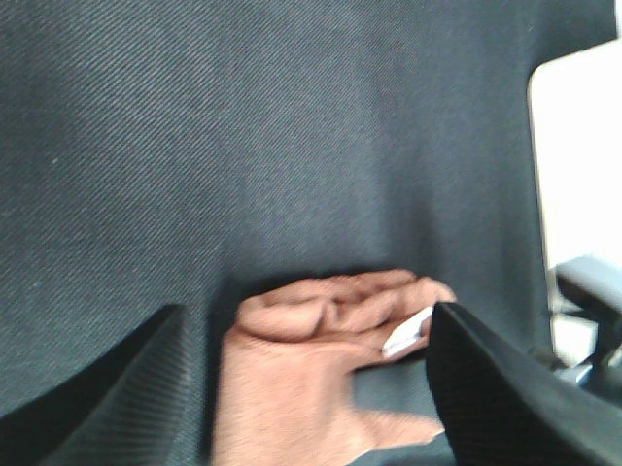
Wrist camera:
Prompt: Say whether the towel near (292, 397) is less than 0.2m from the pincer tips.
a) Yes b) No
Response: a)

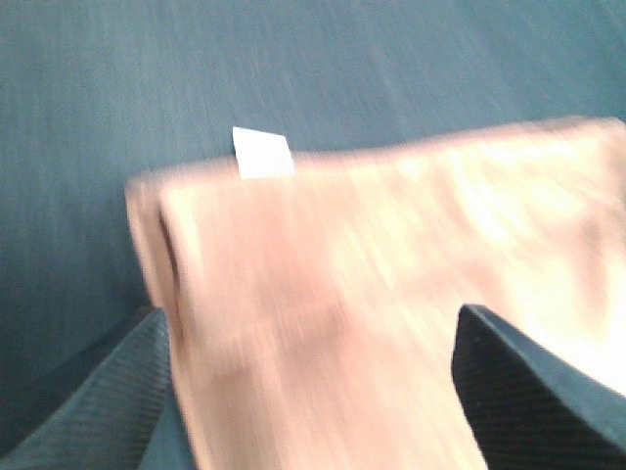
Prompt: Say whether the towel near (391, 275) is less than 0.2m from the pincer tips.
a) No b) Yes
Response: b)

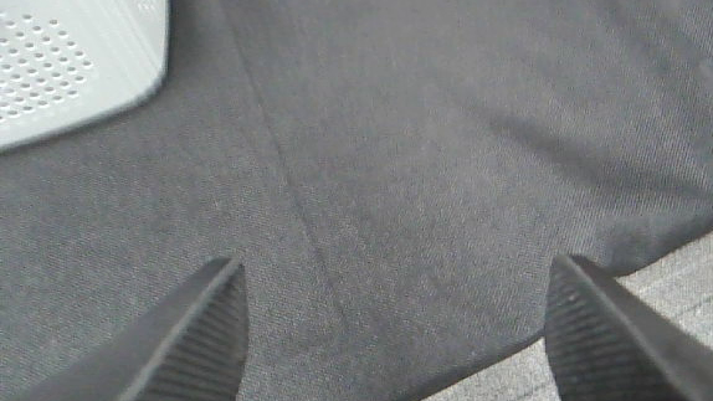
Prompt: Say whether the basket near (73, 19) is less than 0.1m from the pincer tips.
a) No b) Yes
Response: a)

